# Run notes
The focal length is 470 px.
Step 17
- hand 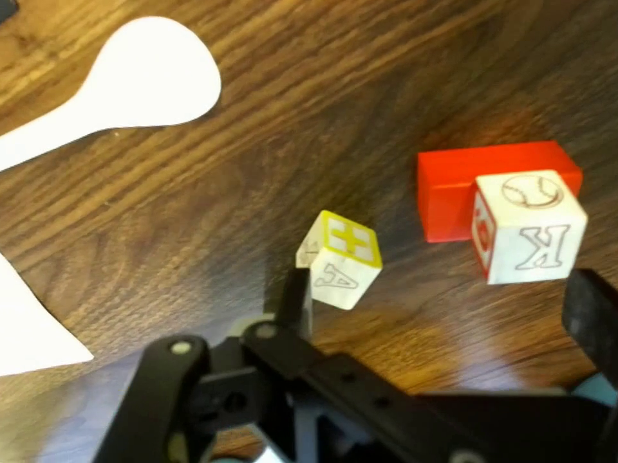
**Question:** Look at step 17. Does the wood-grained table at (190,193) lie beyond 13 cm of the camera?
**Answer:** yes

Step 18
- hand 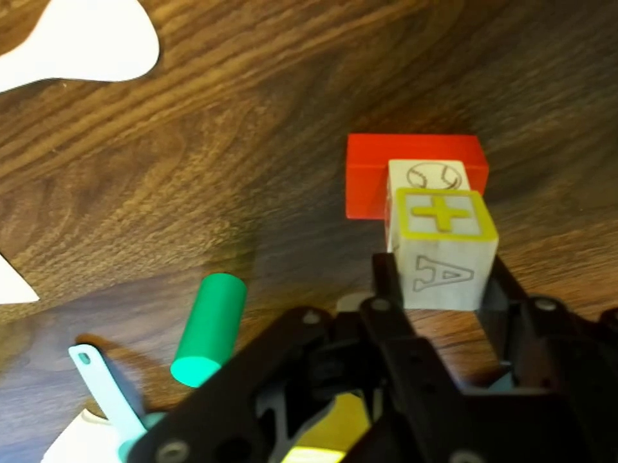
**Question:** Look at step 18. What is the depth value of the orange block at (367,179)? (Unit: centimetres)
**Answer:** 19.7

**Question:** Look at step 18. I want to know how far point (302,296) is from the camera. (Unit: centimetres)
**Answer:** 29.4

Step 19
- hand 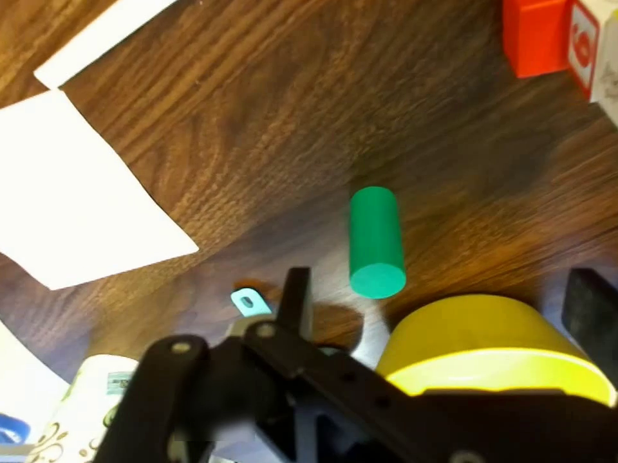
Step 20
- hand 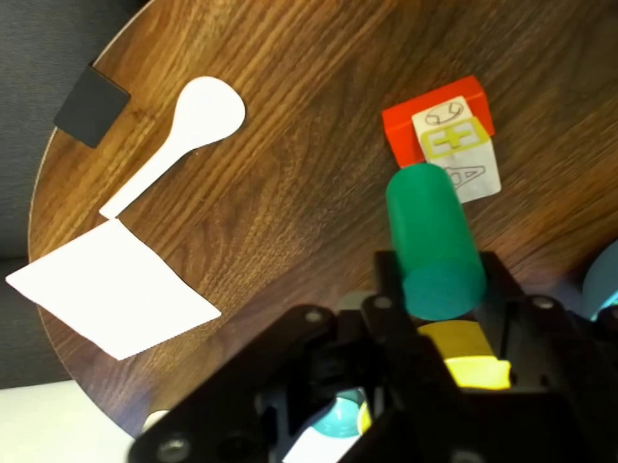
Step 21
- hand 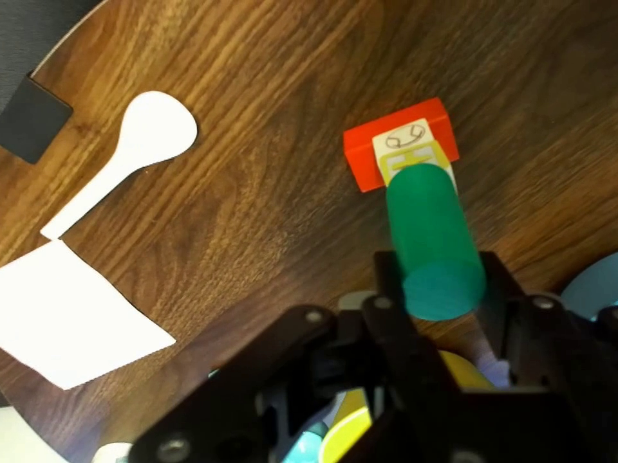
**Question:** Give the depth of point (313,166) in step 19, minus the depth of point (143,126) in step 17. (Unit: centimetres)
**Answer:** 6.3

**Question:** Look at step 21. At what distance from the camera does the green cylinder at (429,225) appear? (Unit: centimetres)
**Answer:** 15.8

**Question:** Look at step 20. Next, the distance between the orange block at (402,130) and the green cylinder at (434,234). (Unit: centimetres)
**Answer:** 13.0

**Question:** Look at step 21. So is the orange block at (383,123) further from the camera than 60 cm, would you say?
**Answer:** no

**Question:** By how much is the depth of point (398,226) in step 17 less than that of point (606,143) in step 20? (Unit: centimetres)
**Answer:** 7.4

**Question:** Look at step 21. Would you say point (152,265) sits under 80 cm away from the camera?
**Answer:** yes

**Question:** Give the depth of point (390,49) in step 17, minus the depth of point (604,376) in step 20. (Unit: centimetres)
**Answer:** 8.9

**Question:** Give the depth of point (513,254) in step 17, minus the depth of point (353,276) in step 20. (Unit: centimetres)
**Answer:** -23.0

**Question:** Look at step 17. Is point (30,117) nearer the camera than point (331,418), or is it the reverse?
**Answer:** point (331,418)

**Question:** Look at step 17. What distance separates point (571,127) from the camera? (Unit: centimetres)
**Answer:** 19.2

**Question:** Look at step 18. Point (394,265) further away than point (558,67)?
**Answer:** no

